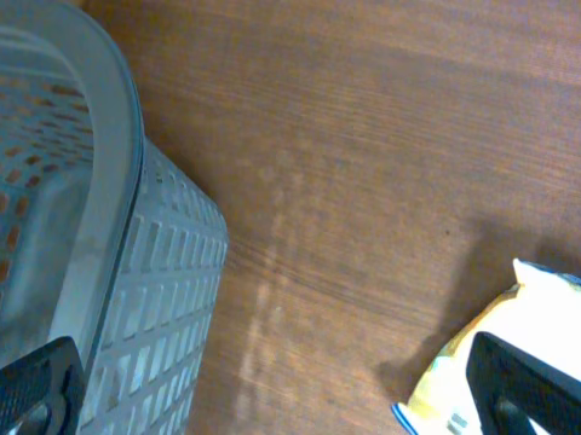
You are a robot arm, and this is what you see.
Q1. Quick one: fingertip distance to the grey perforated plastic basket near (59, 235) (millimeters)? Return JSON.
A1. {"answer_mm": 418}

